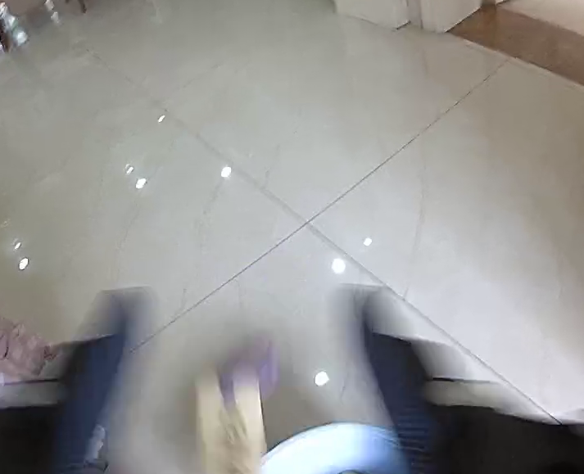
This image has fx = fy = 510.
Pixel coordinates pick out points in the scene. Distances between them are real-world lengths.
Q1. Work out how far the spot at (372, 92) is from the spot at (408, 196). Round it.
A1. about 39 centimetres

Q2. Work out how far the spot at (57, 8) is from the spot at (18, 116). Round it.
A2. about 126 centimetres

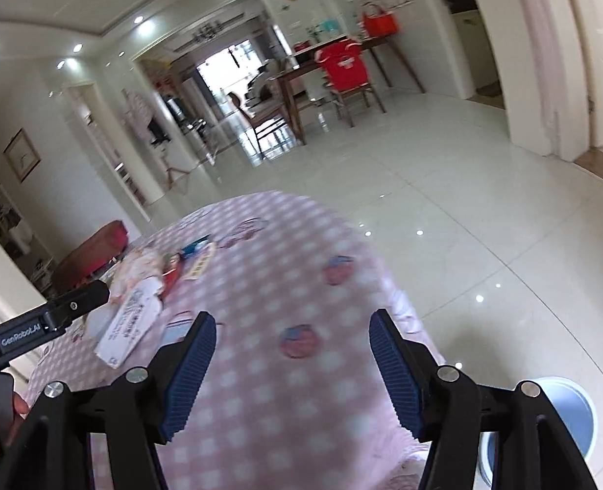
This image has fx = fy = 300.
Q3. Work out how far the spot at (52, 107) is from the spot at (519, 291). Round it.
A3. about 367 centimetres

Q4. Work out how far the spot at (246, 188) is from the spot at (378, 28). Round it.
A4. about 201 centimetres

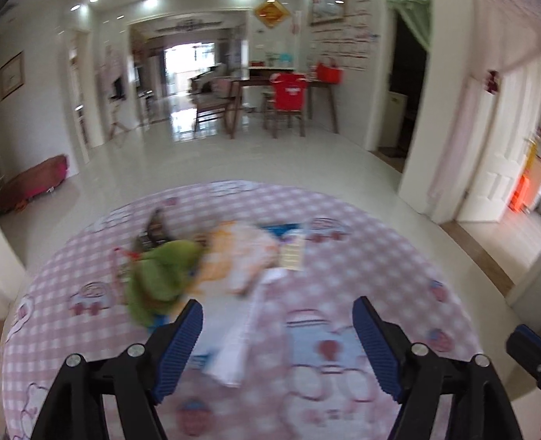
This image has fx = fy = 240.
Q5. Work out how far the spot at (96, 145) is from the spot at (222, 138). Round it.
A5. about 221 centimetres

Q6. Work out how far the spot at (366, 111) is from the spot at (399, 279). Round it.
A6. about 260 centimetres

